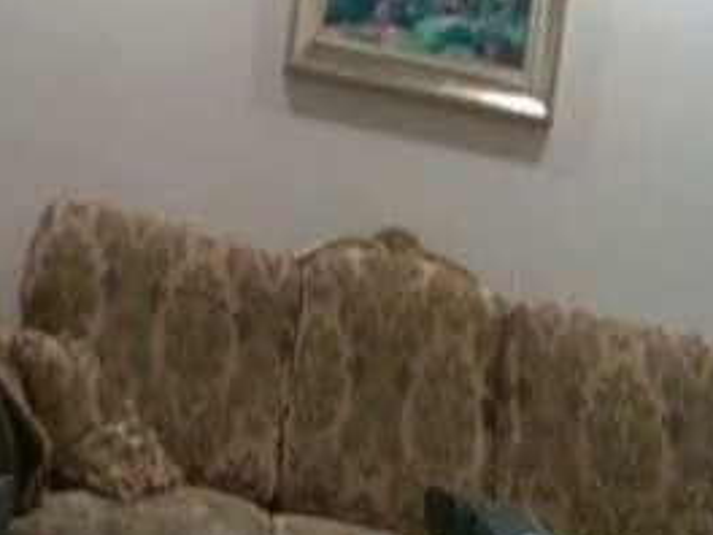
The distance separating the surface at (x=463, y=374) and the surface at (x=363, y=493) is roughly 0.36 m.
Seen from the camera, the surface at (x=271, y=47) lies at a depth of 2.71 m.
The distance from the camera to the surface at (x=463, y=374) comes out to 2.43 m.
The distance from the surface at (x=311, y=231) to the surface at (x=271, y=47) is 0.45 m.
Measured from the camera, the closer of the surface at (x=657, y=49) and the surface at (x=363, y=493) is the surface at (x=363, y=493).
The surface at (x=606, y=14) sits 2.83 m from the camera.
